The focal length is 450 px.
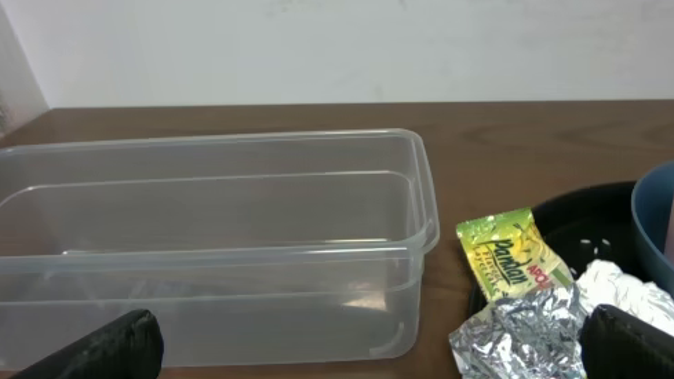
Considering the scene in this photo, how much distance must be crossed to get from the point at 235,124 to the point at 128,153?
253 millimetres

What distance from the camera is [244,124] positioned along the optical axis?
0.58 meters

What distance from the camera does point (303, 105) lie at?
2.034ft

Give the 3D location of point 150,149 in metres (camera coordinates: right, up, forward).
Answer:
(-0.136, 0.030, 0.338)

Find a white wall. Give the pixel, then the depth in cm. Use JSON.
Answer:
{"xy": [410, 7], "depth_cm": 52.7}

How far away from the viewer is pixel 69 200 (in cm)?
36.9

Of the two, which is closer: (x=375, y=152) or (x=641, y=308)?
(x=641, y=308)

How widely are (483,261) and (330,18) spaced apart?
378 mm

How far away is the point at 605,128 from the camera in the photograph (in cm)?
49.1

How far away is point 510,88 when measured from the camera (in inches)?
22.16

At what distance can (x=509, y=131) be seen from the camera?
19.93 inches

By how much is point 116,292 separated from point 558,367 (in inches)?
9.43

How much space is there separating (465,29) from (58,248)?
478 millimetres

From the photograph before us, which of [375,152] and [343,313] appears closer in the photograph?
[343,313]

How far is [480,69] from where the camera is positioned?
55.4cm

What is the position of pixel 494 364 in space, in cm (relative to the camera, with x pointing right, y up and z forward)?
(8.4, -9.4, 23.6)

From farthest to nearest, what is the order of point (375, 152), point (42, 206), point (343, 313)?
1. point (42, 206)
2. point (375, 152)
3. point (343, 313)

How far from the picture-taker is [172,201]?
1.194 feet
